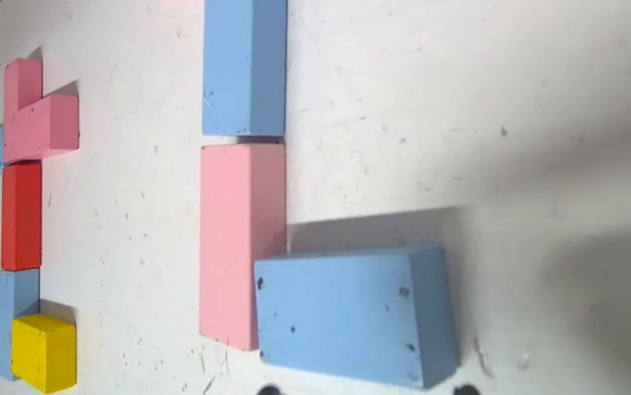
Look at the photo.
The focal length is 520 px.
<question>distance camera pixel (552,9)
A rough figure will do.</question>
<answer>0.11 m</answer>
<question>Depth to the blue block at (351,314), please. A rough figure will do.</question>
<answer>0.14 m</answer>
<question>Of pixel (583,205) and pixel (369,273), is the latter farther from the camera? Answer yes or no.</question>
<answer>Yes</answer>
